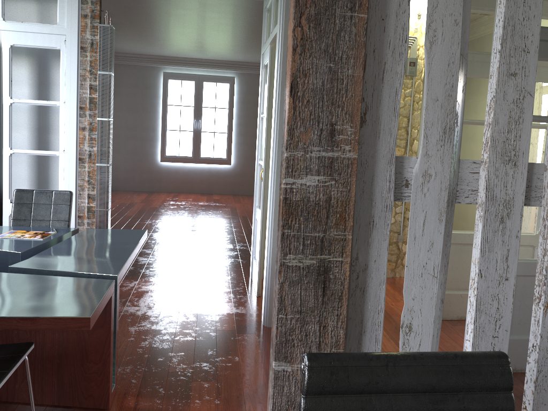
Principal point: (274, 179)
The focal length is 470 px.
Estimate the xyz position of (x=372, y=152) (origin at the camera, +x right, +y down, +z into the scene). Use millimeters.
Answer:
(249, -66, 1196)

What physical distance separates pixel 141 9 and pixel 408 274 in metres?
6.06

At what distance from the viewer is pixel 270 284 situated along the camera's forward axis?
11.5ft

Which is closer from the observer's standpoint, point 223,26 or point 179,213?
point 223,26

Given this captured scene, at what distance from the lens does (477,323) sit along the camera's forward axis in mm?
1285

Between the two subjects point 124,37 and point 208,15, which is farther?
point 124,37

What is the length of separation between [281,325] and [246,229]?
5.91 m

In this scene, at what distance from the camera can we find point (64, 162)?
163 inches

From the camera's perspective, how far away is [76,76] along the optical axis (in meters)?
4.07

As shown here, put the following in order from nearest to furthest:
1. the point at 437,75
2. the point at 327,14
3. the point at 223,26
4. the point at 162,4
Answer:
1. the point at 327,14
2. the point at 437,75
3. the point at 162,4
4. the point at 223,26

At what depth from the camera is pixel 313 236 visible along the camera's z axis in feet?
3.79

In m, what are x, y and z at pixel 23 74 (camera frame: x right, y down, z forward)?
(-2.30, -0.96, 4.36)

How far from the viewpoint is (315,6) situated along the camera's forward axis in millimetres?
1100

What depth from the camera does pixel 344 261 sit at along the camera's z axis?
3.84 ft

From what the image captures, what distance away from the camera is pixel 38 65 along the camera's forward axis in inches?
172

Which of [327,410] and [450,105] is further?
[450,105]

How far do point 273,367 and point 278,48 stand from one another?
2601 millimetres

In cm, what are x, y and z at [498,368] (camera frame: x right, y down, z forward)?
(44, 37, 93)

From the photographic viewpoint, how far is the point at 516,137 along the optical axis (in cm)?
124

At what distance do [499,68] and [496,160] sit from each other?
24 cm

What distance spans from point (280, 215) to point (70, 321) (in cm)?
123

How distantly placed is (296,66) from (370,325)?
690 mm

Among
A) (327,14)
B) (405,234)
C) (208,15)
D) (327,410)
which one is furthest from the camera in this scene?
(208,15)
